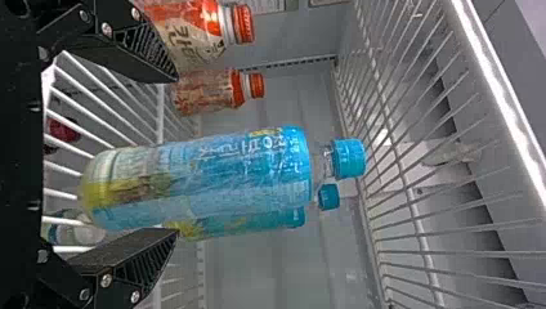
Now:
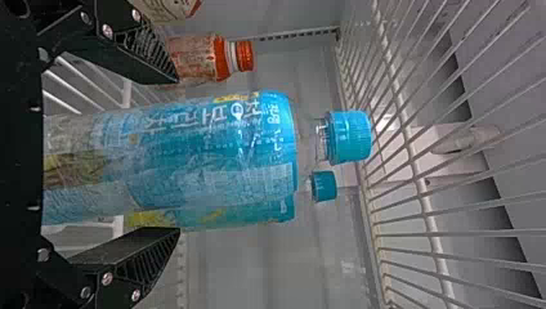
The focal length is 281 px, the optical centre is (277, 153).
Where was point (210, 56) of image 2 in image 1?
[228, 87]
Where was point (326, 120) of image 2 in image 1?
[331, 147]
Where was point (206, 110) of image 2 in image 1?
[244, 142]
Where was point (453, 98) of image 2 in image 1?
[442, 114]
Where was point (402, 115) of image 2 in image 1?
[392, 136]
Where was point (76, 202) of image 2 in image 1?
[148, 212]
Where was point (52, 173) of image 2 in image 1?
[134, 190]
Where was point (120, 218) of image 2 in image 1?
[160, 224]
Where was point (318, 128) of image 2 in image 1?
[326, 153]
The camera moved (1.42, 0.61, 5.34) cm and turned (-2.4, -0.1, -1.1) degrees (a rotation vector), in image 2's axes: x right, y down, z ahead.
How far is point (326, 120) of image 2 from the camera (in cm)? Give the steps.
Same point in image 1: (331, 147)
Lens distortion: small
With the camera's turn undone = (331, 147) rotated by (2.4, 0.1, 1.1) degrees = (332, 136)
Disparity in y = 136 - 120 = 16 px
Pixels from centre = 136 - 153 = -17 px
Depth = (focal length * move down - pixels from centre * move ahead) / disparity = (281 * 0.61 - (-17) * 5.34) / 16 = (171.41 - (-90.78)) / 16 = 262.19 / 16 = 16.4 cm
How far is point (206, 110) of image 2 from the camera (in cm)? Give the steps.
Same point in image 1: (244, 142)
Lens distortion: small
With the camera's turn undone = (244, 142) rotated by (2.4, 0.1, 1.1) degrees = (245, 130)
Disparity in x = 245 - 206 = 39 px
Pixels from centre = 245 - 277 = -32 px
Depth = (focal length * move right - pixels from centre * move ahead) / disparity = (281 * 1.42 - (-32) * 5.34) / 39 = (399.02 - (-170.88)) / 39 = 569.9 / 39 = 14.6 cm
